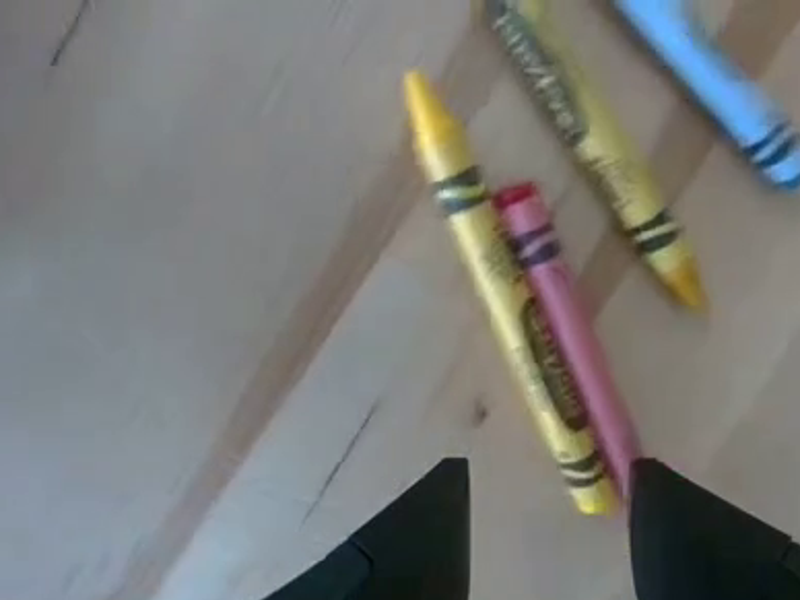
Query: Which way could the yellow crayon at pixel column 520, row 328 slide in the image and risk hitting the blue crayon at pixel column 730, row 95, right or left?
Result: right
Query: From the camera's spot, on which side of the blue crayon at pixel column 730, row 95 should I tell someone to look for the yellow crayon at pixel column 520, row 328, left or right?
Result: left
